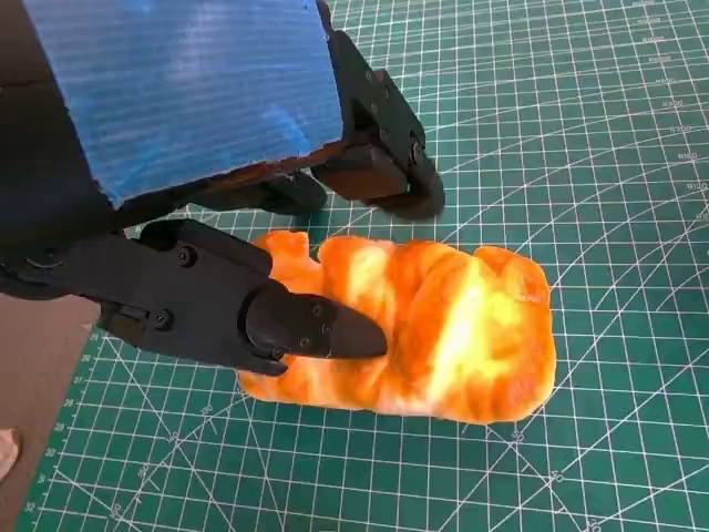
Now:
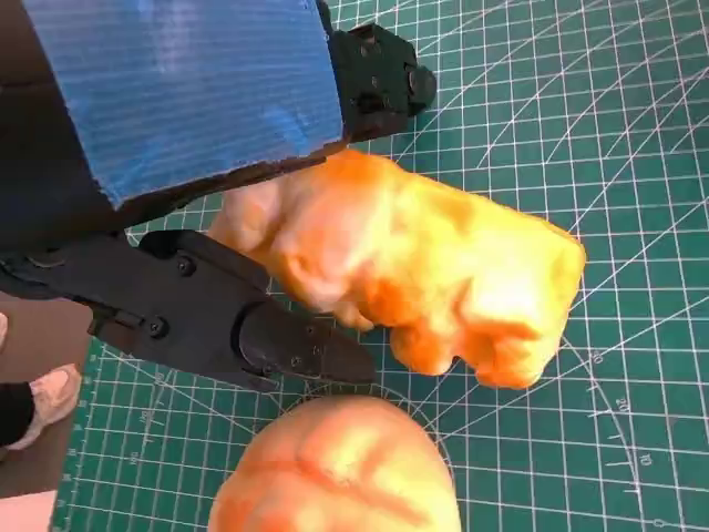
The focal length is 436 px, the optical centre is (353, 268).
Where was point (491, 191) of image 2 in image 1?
hidden
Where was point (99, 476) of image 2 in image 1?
out of view
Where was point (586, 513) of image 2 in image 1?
out of view
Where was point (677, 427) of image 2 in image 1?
out of view
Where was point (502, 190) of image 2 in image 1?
hidden
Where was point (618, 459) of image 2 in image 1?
out of view
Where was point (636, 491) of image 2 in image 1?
out of view
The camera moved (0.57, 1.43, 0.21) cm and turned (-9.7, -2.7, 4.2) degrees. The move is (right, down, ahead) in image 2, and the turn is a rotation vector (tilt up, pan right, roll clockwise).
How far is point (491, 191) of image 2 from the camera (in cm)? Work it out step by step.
Match in image 1: hidden, so can't triangulate
Depth ≈ 15.5 cm
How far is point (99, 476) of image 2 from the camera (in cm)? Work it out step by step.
Match in image 1: out of view, so can't triangulate
Depth ≈ 17.3 cm
